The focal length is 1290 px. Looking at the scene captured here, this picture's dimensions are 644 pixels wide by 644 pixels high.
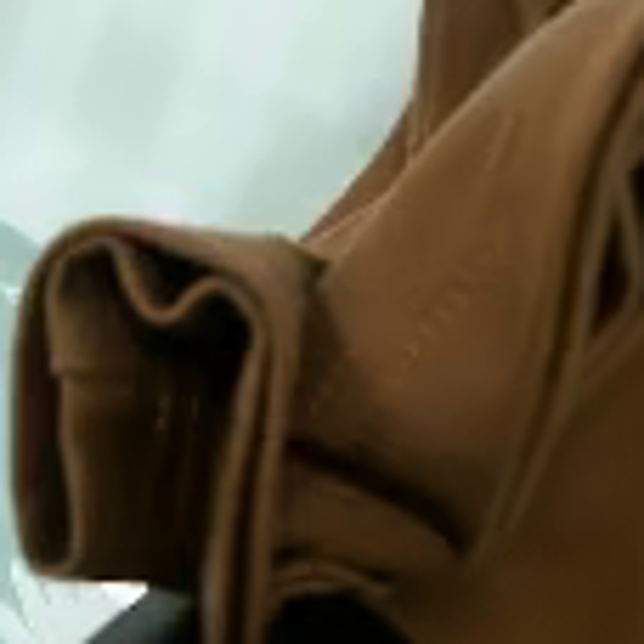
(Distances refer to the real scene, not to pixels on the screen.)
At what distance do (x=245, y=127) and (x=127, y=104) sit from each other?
0.172 ft

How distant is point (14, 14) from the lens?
432 mm

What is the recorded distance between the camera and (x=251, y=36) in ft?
1.18

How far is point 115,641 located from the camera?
15.5 centimetres

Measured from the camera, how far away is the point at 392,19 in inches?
12.86

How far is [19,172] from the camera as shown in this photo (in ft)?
1.42

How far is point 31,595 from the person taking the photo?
0.44m

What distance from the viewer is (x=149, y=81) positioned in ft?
1.27

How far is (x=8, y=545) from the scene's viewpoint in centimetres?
44.7

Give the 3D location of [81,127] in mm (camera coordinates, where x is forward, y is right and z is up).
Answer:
(410, -77, 62)

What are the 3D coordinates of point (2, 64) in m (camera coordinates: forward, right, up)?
(0.437, -0.109, 0.088)

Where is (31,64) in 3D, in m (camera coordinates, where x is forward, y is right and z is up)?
(0.427, -0.097, 0.086)

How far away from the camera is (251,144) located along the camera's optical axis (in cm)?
36.1
